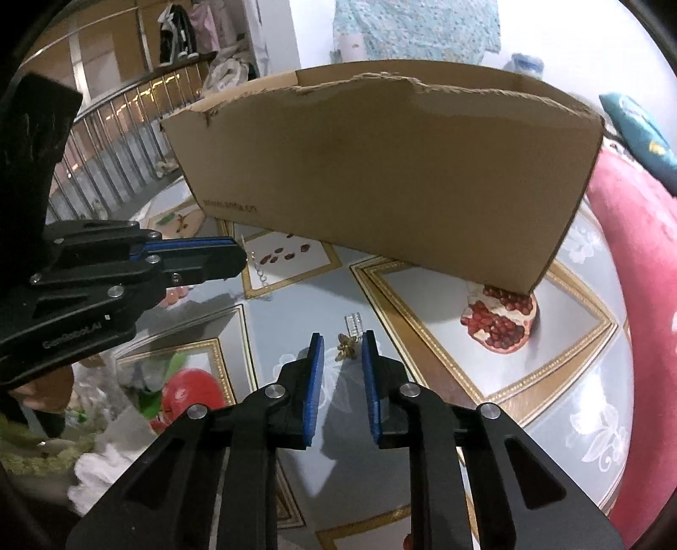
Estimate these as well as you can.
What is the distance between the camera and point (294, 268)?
163 millimetres.
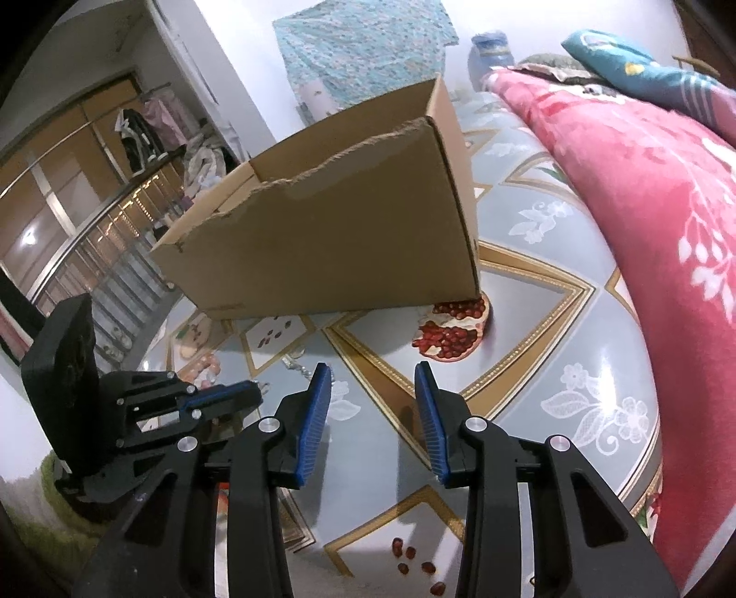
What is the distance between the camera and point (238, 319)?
260 millimetres.
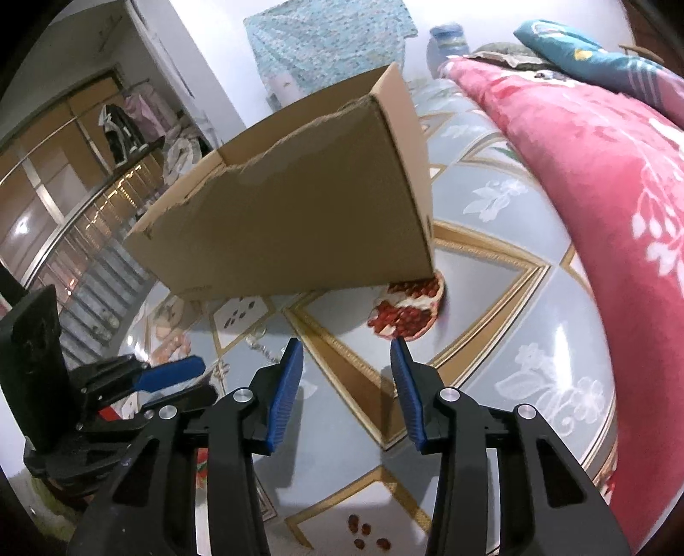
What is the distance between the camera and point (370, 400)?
121 millimetres.
